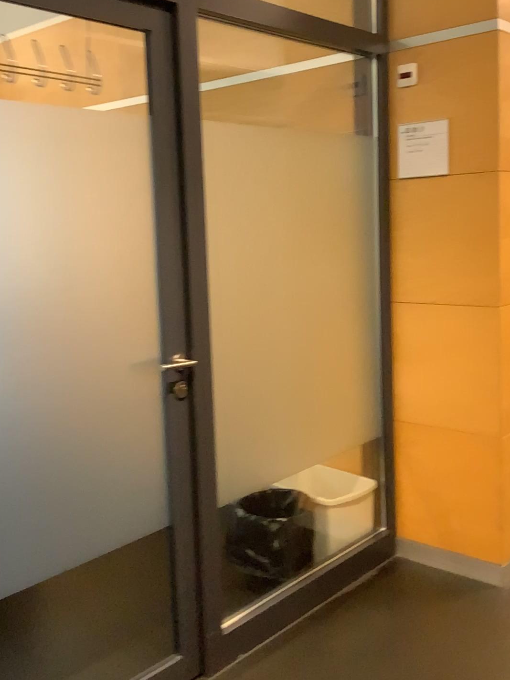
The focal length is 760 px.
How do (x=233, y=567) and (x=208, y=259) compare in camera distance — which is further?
(x=233, y=567)

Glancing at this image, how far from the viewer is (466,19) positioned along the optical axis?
9.04ft

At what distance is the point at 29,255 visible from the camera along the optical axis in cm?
191

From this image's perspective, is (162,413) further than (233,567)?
No

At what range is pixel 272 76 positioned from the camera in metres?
3.36

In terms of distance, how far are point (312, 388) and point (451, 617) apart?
95 centimetres

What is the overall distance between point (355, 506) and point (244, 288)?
1259 mm

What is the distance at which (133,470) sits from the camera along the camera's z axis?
7.37 ft

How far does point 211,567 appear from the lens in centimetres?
245

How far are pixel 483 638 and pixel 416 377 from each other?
982mm

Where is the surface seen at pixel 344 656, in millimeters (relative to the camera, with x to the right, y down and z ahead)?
(290, 1028, 2556)

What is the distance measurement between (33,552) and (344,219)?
1855 millimetres

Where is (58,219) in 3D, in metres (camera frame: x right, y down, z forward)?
(-0.51, -0.31, 1.97)

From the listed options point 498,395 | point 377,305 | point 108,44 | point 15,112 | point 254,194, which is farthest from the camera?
point 108,44

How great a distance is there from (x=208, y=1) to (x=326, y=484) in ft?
6.82

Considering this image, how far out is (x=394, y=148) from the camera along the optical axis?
9.94 feet

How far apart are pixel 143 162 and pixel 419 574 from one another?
2008mm

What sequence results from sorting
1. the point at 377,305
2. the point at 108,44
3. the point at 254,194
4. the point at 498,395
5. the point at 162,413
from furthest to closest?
the point at 108,44, the point at 377,305, the point at 498,395, the point at 254,194, the point at 162,413

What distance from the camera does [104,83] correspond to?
4211mm

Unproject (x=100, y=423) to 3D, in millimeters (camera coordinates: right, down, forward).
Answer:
(-431, 234, 2138)

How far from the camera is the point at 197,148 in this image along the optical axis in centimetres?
228

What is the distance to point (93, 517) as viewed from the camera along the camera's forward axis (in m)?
2.13
